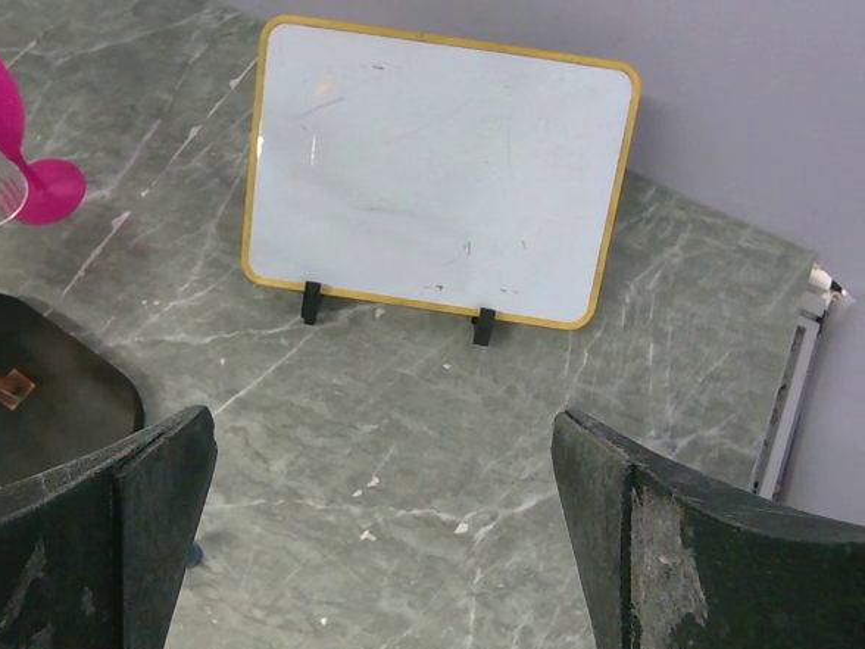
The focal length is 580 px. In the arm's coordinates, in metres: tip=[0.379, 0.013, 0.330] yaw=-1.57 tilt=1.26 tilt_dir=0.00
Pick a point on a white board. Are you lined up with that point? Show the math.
White board: pixel (434, 172)
Spot straight below the gripper: (391, 523)
Offset right in the image: about 0.031 m
Offset up in the image: about 0.263 m
Image right, in the arm's axes = (cos(yaw), sin(yaw)) = (cos(-1.57), sin(-1.57)) = (0.001, -1.000)
Image up, in the arm's axes = (-sin(yaw), cos(yaw)) = (1.000, 0.001)
Move = offset right * image right + offset up * image up = 0.031 * (0.001, -1.000) + 0.263 * (1.000, 0.001) = (0.263, -0.031) m
New position = tip + move = (0.379, 0.013) + (0.263, -0.031) = (0.642, -0.018) m
Length of the move = sqrt(0.263^2 + (-0.031)^2) = 0.265 m
Lined up (within 0.02 m)? 0.265 >= 0.02, so no
